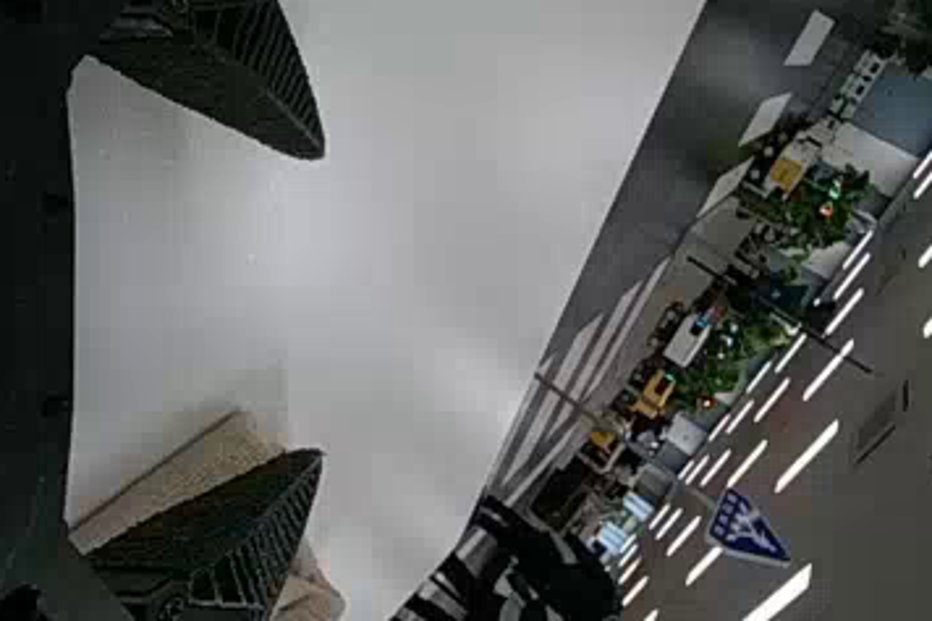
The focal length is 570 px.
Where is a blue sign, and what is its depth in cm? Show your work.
Location: (747, 530)
Edges: (717, 507), (775, 564)
Size in pixels = √((775 - 717)² + (564 - 507)²) = 81 px
Real size ≈ 43.9 cm
Distance = focal length · real size / size in pixels = 570 · 43.9 / 81 = 308.9 cm
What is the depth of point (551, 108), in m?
0.36
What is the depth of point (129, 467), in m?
0.23
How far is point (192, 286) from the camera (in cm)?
20.8
